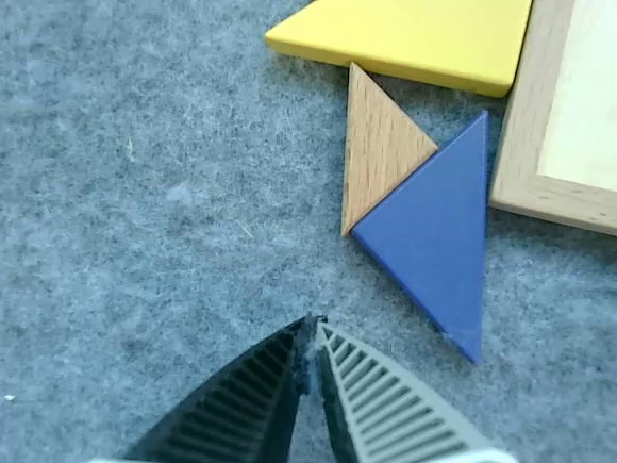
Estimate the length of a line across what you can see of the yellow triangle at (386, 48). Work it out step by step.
Real span ≈ 6.7 cm
Endpoints: (271, 48), (520, 48)
Span in pixels = 520 - 271 = 249 px
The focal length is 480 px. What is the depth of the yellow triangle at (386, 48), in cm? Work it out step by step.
Depth = focal length * real span / span in pixels = 480 * 6.7 / 249 = 12.9 cm
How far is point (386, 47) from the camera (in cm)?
12.8
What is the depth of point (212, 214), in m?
0.138
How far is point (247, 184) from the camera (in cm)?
13.8
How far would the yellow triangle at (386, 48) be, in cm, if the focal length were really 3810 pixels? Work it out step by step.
Depth = focal length * real span / span in pixels = 3810 * 6.7 / 249 = 102.5 cm
